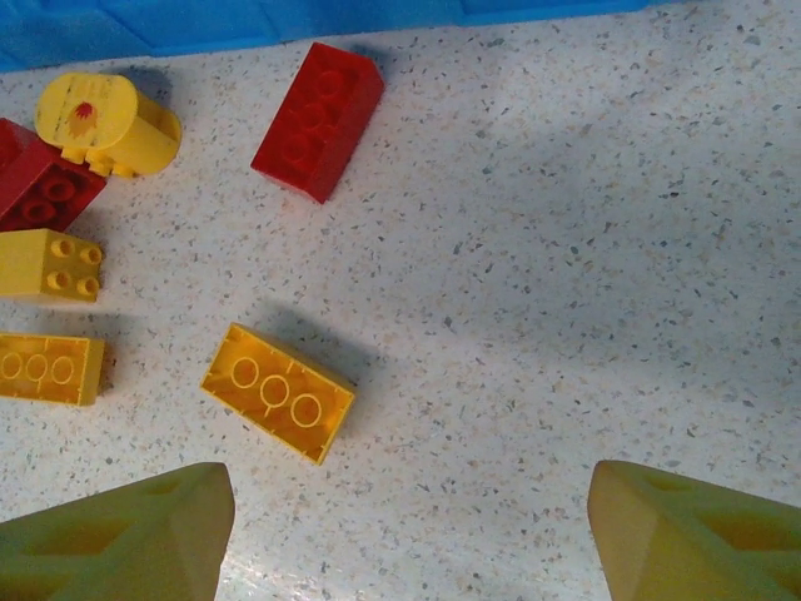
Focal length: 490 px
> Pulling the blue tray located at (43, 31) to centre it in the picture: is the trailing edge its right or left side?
left
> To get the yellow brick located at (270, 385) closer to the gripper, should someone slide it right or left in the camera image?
right
